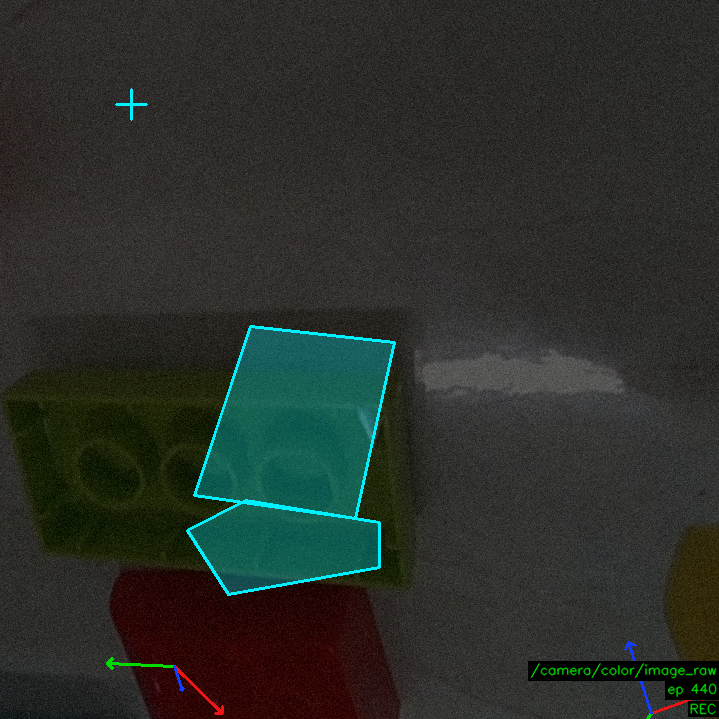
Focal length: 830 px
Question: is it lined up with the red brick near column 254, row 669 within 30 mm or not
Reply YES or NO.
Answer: NO

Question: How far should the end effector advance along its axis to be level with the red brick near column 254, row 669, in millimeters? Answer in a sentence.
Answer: The approach depth from the fingertips to the red brick near column 254, row 669 is about 20 mm.

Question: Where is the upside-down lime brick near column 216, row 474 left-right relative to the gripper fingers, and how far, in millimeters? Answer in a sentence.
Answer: In the left-right direction, the upside-down lime brick near column 216, row 474 is displaced from the claw by 5 mm to the left.

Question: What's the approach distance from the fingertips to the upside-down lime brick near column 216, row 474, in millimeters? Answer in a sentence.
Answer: Measured along the approach axis, the fingertips are short of the upside-down lime brick near column 216, row 474 by 38 mm.

